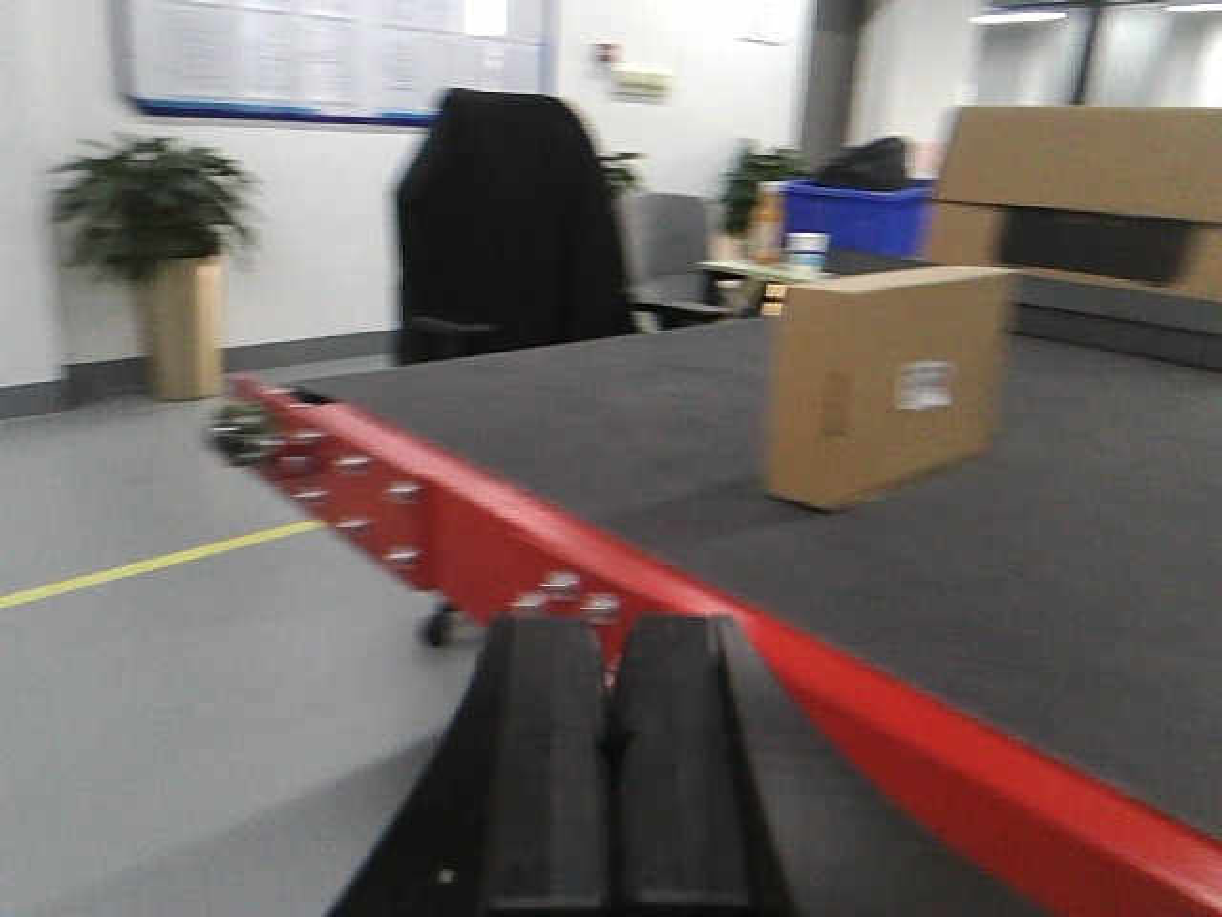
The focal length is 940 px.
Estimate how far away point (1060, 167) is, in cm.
141.3
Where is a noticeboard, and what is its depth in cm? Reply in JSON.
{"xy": [340, 62], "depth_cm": 365.6}
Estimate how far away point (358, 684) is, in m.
1.911
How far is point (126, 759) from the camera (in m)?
1.671
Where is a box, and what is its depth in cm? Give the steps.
Pixel: (888, 362)
Opposite edges: (878, 494), (896, 271)
Apparent span = sqrt((896 - 878)**2 + (494 - 271)**2) = 224 px
True span ~ 15.3 cm
Depth = focal length * true span / apparent span = 940 * 15.3 / 224 = 64.2 cm
